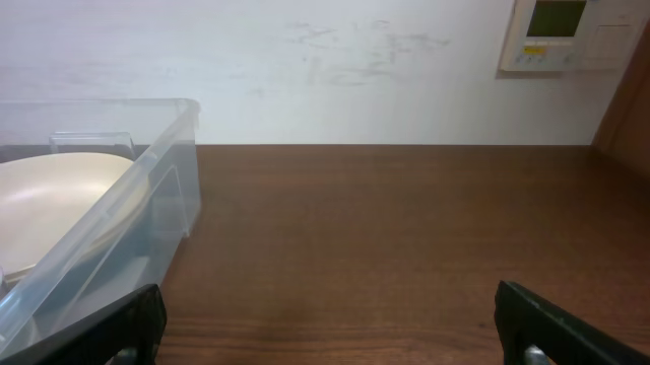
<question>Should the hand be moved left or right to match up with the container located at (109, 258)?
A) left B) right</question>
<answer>A</answer>
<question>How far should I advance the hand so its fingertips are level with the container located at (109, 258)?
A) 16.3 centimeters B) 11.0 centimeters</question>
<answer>B</answer>
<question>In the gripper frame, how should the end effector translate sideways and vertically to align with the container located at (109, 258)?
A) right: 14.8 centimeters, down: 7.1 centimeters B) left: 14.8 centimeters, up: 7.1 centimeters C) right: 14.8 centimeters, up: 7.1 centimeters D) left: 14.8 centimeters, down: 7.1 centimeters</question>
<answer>D</answer>
